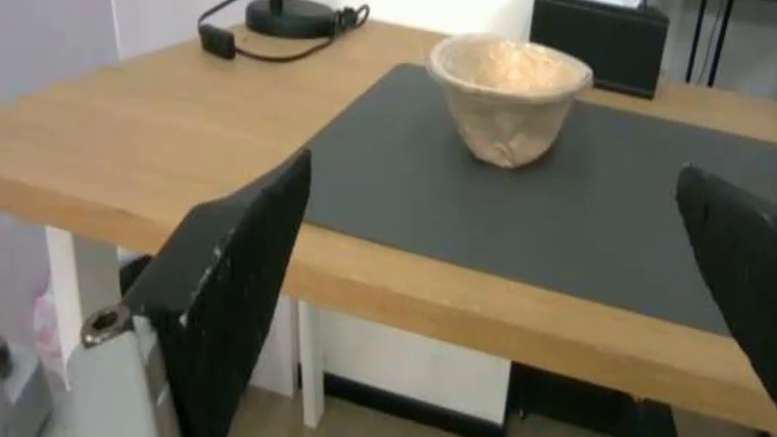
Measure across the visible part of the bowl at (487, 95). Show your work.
Real size: about 12.7 cm
Edges: (432, 77), (564, 121)
Size in pixels = sqrt((564 - 432)^2 + (121 - 77)^2) = 139 px
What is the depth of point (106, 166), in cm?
39.2
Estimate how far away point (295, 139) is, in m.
0.465
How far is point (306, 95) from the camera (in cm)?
56.5
